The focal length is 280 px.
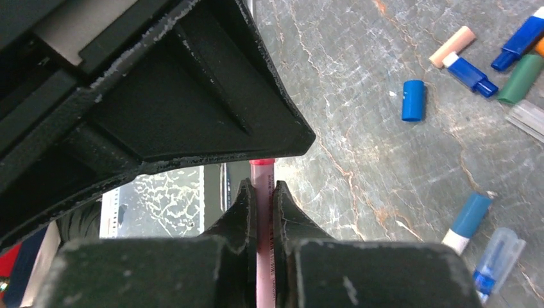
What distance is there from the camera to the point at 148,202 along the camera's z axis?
53.5cm

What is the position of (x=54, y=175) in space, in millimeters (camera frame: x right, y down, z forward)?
(-56, 5, 72)

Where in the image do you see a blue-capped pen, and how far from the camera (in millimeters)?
[468, 221], 185 millimeters

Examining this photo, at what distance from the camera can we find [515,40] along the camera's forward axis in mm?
178

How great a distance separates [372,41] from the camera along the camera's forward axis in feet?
0.856

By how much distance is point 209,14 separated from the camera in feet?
0.297

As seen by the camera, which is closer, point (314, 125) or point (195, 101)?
point (195, 101)

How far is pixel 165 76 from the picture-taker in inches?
3.36

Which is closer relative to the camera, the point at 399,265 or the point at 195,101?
the point at 399,265

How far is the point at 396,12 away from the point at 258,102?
0.212 metres

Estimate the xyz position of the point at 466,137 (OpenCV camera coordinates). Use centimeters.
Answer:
(14.2, -1.3, 20.0)

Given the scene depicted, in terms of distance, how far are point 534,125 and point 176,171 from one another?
44.7cm

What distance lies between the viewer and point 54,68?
0.214 feet

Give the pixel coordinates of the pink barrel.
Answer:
[262, 257]

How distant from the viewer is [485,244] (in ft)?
0.606

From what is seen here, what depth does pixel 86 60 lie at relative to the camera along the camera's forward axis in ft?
0.203

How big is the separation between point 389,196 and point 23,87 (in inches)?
9.26

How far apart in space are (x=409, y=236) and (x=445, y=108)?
0.103 m

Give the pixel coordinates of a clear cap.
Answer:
(497, 260)

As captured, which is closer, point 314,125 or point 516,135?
point 516,135
